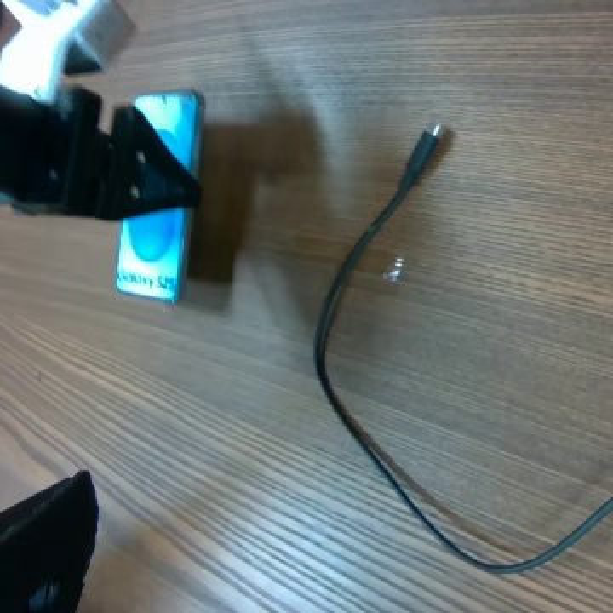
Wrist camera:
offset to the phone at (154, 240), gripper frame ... left 6 in, then down 2 in, then forward 11 in
